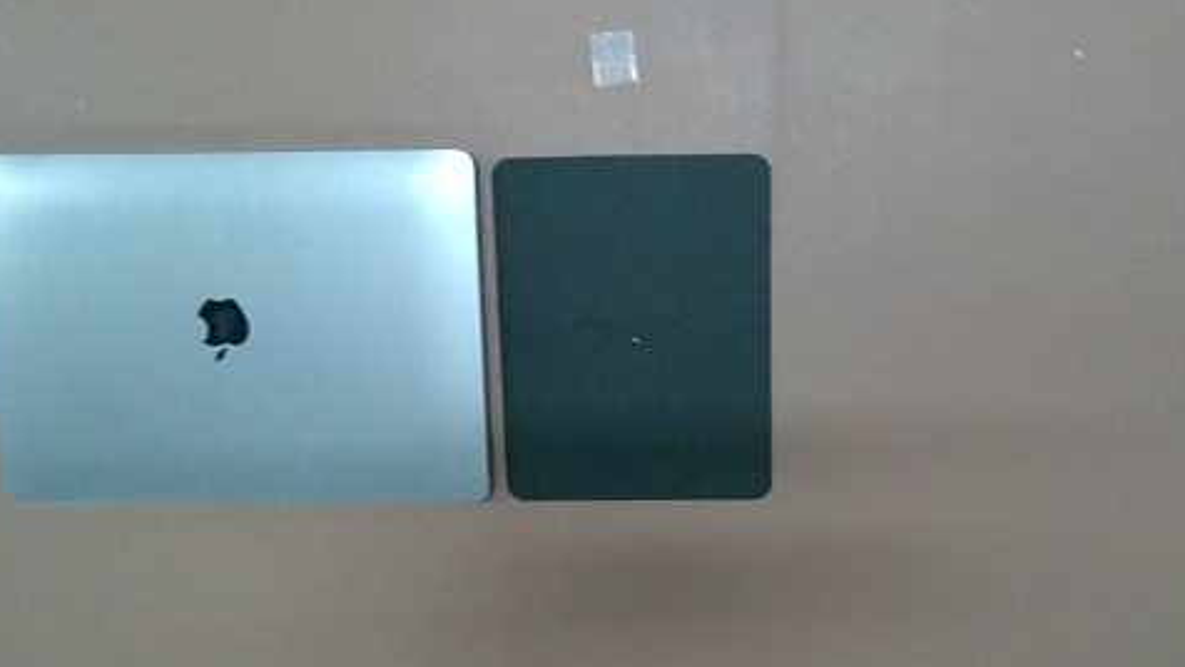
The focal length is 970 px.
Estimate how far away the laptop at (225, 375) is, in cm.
58.6
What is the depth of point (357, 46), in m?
0.553
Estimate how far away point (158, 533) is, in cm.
60.7
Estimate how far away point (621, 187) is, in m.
0.564
